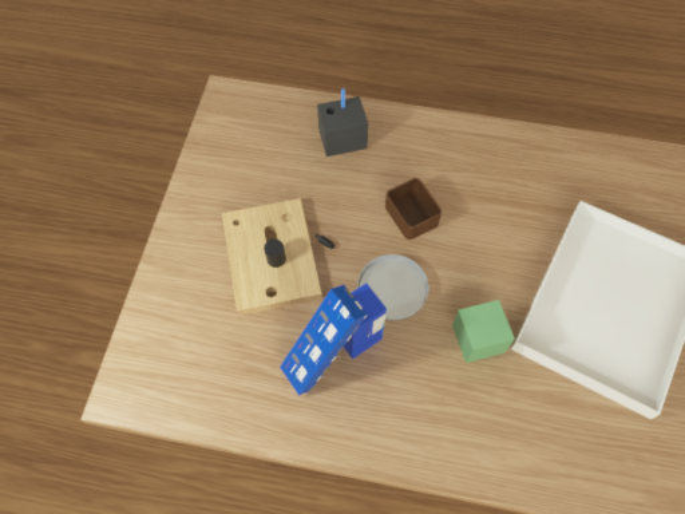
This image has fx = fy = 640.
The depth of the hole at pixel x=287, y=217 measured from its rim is 8 mm.
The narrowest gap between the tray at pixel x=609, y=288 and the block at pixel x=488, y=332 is 11 mm.
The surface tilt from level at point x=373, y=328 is 90°.
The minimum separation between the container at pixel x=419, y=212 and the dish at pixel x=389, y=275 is 41 mm.
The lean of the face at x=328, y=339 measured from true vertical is 31°.
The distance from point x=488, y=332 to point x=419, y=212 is 254 mm.
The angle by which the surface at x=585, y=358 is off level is 0°.
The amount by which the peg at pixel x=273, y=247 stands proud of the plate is 38 mm.
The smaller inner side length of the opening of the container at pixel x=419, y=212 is 59 mm.
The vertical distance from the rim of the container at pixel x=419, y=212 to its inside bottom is 35 mm.
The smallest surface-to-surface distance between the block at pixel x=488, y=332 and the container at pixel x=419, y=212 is 159 mm.
